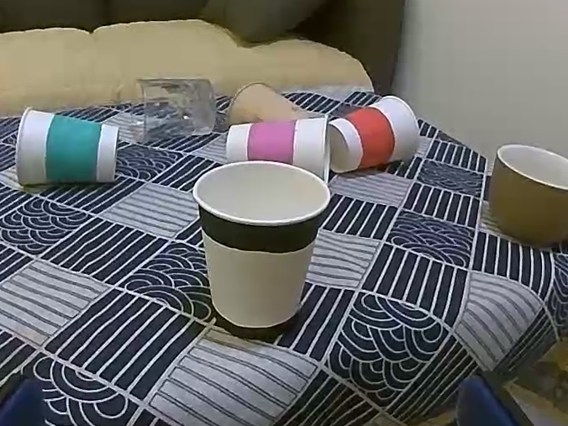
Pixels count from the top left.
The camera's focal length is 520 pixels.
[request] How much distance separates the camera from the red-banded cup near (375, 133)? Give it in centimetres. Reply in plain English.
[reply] I'd estimate 51.4 centimeters.
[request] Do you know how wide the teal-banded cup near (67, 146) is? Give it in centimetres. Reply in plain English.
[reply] I'd say 6.4 centimeters.
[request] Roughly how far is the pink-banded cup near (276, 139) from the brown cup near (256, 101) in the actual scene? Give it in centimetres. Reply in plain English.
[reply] Straight line: 10.3 centimeters.
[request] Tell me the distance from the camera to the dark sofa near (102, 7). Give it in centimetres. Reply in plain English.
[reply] Somewhere near 132.2 centimeters.
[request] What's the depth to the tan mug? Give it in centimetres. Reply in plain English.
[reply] Close to 39.8 centimeters.
